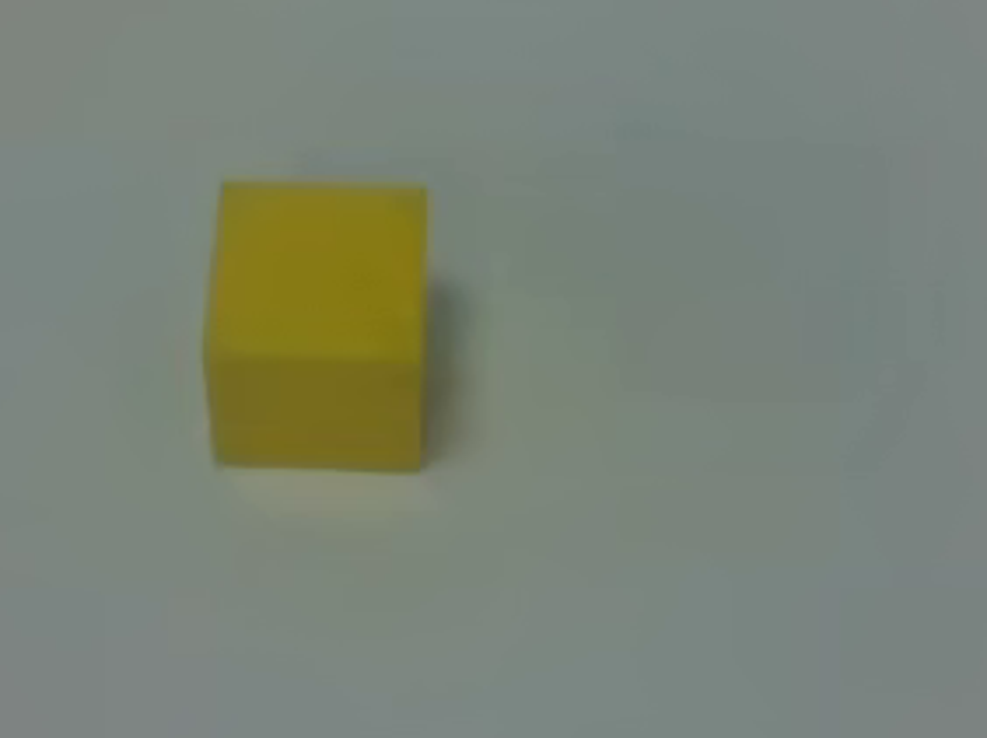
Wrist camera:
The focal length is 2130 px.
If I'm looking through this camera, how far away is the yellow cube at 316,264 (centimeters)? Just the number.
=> 39.0
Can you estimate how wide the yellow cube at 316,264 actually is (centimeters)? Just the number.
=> 3.9
